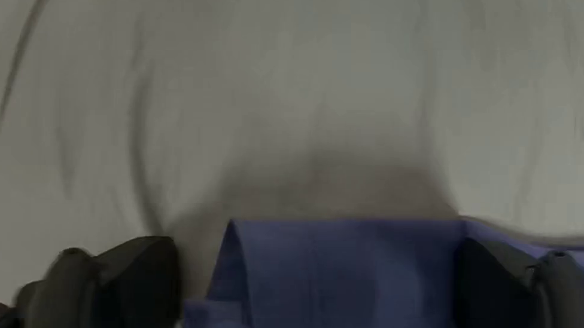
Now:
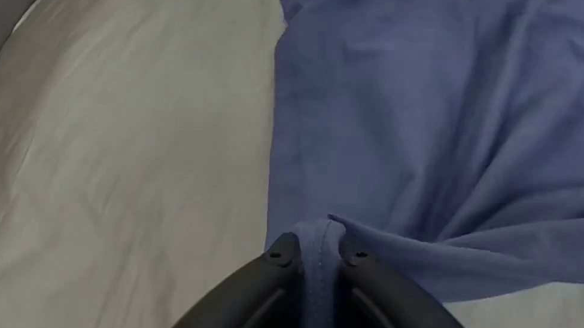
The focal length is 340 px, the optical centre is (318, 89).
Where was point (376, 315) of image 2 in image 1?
on the gripper
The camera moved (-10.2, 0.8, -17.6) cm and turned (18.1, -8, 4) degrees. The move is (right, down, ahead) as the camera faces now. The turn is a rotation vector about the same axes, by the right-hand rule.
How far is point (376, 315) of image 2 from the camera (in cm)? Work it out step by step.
Match in image 1: it moves with the camera, so can't triangulate
Estimated depth: about 6.5 cm
